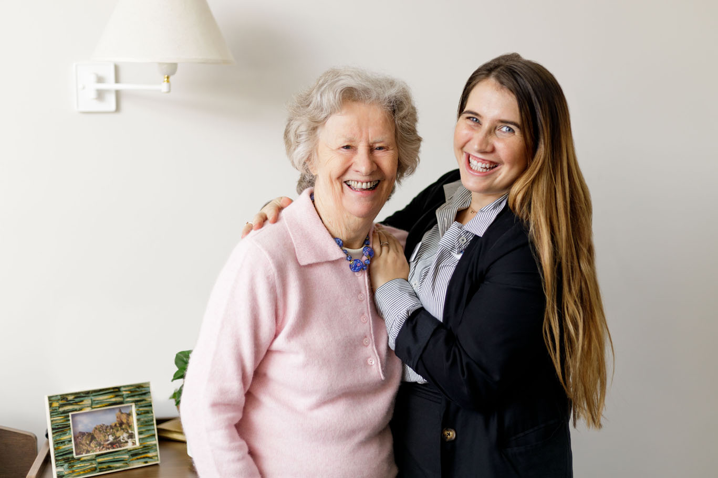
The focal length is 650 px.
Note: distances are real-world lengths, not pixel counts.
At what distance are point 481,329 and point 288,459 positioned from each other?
477 millimetres

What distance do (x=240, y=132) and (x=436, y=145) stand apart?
653 mm

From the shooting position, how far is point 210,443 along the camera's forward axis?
1262mm

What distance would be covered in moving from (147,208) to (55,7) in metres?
0.62

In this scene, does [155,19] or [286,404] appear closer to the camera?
[286,404]

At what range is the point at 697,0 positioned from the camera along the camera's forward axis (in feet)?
7.55

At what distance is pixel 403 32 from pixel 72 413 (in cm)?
151

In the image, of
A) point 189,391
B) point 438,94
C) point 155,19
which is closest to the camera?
point 189,391

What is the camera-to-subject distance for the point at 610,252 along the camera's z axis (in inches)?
92.8

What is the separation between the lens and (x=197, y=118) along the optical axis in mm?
2006

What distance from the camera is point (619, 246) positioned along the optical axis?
7.73 ft

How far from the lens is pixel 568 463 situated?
1478 millimetres

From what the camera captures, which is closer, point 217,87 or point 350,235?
point 350,235

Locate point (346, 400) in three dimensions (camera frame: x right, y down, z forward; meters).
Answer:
(-0.03, 0.34, 1.38)

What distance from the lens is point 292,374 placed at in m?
1.33

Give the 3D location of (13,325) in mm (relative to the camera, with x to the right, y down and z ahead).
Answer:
(-1029, 257, 1949)

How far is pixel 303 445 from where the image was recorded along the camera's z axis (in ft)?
4.41

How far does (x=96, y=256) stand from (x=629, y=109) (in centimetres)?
185

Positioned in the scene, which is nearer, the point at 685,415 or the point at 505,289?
the point at 505,289

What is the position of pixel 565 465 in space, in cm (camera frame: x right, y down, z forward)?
(46, 51, 146)

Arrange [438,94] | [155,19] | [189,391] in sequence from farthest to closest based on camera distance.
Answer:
[438,94], [155,19], [189,391]

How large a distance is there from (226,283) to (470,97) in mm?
674

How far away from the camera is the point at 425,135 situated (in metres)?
2.20
